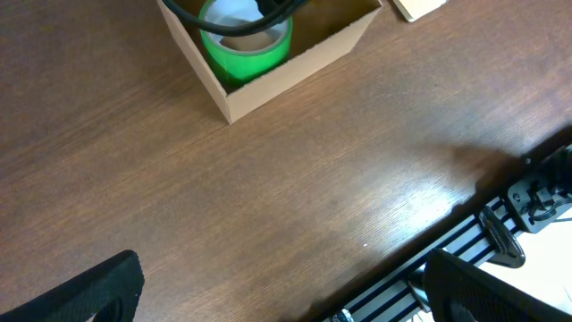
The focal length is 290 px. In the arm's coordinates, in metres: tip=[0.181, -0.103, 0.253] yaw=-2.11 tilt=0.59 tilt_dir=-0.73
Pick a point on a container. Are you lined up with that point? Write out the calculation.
Container: at (295, 66)
Spot straight below the gripper: (258, 214)
Error right in the picture ≈ 0.034 m
Error up in the picture ≈ 0.160 m
Picture right, in the arm's axes = (cos(yaw), sin(yaw)) = (cos(-2.11), sin(-2.11)) = (-0.513, -0.858)
Picture up, in the arm's axes = (-sin(yaw), cos(yaw)) = (0.858, -0.513)
Move = error right · picture right + error up · picture up = 0.034 · (-0.513, -0.858) + 0.160 · (0.858, -0.513) = (0.120, -0.111) m
Goal = tip + move = (0.181, -0.103) + (0.120, -0.111) = (0.301, -0.214) m
Length of the move = √(0.120² + (-0.111)²) = 0.163 m
Lined up (within 0.02 m)? 0.163 ≥ 0.02, so no
